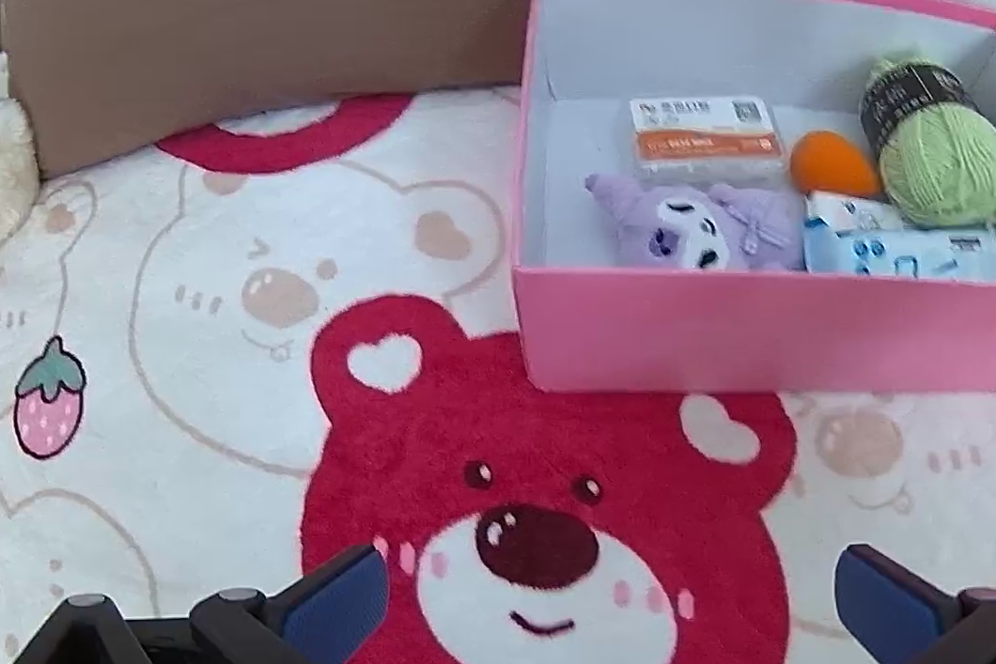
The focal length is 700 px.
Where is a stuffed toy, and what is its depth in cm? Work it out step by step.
Pixel: (668, 225)
Edge pixels: (613, 219), (803, 230)
Size in the image = √((803 − 613)² + (230 − 219)²) = 190 px
True size ≈ 10.0 cm
Distance = focal length × true size ÷ size in the image = 700 × 10.0 ÷ 190 = 36.8 cm
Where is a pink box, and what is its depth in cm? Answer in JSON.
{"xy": [621, 30], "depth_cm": 36.8}
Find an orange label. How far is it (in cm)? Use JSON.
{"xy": [657, 145], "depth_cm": 36.7}
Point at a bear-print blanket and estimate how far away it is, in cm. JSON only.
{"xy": [240, 353], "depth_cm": 34.8}
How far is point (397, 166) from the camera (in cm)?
39.7
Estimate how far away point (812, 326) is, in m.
0.279
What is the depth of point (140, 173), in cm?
39.6
